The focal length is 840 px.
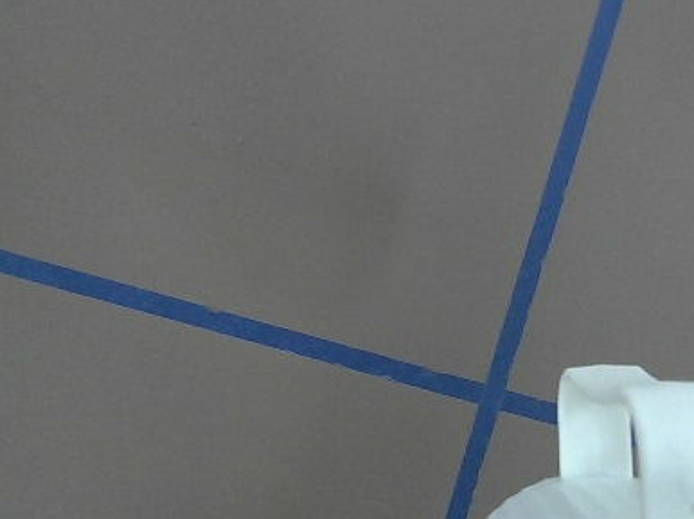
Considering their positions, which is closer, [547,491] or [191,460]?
[547,491]

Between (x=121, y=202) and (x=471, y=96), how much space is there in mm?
163

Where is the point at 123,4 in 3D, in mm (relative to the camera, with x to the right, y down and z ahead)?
(-97, -111, 382)

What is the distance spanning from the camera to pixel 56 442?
38.3 cm

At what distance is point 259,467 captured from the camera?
38.1cm

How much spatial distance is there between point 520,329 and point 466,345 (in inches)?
1.02

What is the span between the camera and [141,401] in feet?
1.25

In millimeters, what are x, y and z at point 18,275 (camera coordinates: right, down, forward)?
(-144, 8, 383)

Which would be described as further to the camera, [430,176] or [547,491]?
[430,176]

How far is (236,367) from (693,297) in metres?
0.21

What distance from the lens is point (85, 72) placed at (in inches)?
15.04

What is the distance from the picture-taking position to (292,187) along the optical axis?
1.247 feet

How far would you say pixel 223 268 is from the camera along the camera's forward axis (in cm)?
38.1

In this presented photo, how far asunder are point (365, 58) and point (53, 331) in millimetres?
185

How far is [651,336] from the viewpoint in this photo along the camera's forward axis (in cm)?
37.7

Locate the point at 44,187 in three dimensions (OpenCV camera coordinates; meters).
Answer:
(-0.132, -0.031, 0.383)

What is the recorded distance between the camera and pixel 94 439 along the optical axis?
38.3 centimetres

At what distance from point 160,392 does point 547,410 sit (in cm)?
17.6

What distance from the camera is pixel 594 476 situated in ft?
0.63

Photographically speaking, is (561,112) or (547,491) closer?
(547,491)

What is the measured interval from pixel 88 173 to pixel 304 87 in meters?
0.10
